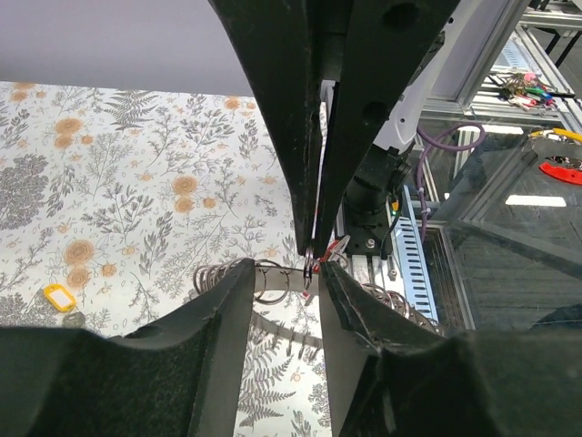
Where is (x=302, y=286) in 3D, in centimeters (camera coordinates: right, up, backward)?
(0.4, -3.0, -16.9)

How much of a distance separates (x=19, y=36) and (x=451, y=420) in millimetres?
918

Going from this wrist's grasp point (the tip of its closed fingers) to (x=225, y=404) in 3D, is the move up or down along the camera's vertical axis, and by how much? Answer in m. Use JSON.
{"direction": "down", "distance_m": 0.025}

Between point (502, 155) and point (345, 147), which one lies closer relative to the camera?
point (345, 147)

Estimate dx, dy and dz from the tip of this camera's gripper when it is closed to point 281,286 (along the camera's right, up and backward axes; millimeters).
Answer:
(-2, -12, -21)

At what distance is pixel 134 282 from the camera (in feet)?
1.557

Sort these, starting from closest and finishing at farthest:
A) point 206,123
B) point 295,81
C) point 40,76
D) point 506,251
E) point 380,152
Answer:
point 295,81, point 380,152, point 506,251, point 206,123, point 40,76

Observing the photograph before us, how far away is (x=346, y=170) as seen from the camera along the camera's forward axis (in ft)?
0.394

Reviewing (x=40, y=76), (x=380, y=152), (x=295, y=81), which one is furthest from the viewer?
(x=40, y=76)

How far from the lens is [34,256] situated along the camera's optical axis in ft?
1.593

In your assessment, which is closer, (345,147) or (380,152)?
(345,147)

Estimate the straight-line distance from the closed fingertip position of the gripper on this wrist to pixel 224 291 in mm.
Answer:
49

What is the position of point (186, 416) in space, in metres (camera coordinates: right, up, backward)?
(-0.019, -0.035, -0.063)

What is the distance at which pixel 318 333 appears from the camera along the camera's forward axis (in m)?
0.455

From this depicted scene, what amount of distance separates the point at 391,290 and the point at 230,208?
0.891 feet

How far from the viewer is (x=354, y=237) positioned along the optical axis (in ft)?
1.745

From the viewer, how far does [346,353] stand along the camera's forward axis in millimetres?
75

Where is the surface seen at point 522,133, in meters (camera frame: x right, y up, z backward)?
(0.473, 0.185, -0.722)

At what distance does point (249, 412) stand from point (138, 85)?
26.82 inches

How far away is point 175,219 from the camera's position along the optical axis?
53.8 cm

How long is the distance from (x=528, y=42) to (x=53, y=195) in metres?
1.179

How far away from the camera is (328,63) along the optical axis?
0.301 ft

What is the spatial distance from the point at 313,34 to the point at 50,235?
556mm

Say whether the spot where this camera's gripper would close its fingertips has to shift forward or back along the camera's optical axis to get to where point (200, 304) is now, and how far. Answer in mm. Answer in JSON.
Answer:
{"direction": "back", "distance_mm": 56}

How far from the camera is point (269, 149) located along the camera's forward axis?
0.639 m

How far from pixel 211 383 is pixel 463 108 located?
2.737 ft

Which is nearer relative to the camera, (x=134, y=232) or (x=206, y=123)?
(x=134, y=232)
